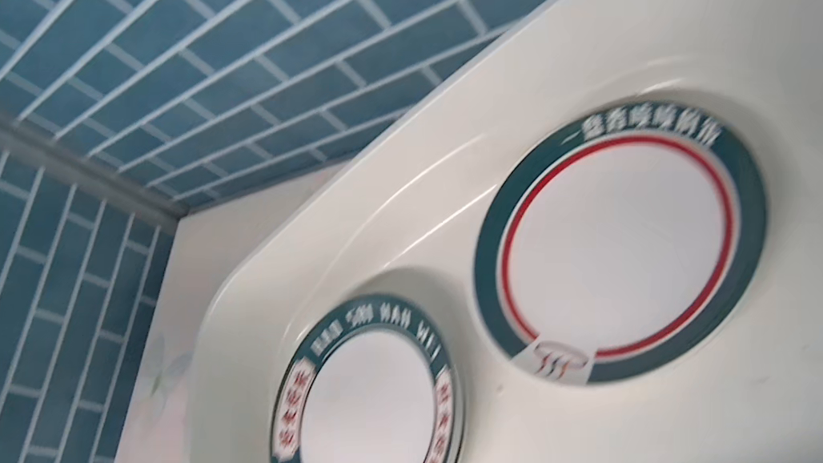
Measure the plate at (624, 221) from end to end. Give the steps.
Physical size ≈ 16.5 cm
Edge pixels: (564, 127), (673, 358)
Apparent size = sqrt((673 - 564)^2 + (358 - 127)^2) = 255 px
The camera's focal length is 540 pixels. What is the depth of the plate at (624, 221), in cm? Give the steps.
Distance = focal length * physical size / apparent size = 540 * 16.5 / 255 = 34.9 cm
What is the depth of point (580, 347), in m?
0.334
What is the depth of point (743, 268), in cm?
28.1
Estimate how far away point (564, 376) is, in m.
0.336
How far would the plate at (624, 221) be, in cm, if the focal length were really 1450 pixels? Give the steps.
Distance = focal length * physical size / apparent size = 1450 * 16.5 / 255 = 93.8 cm
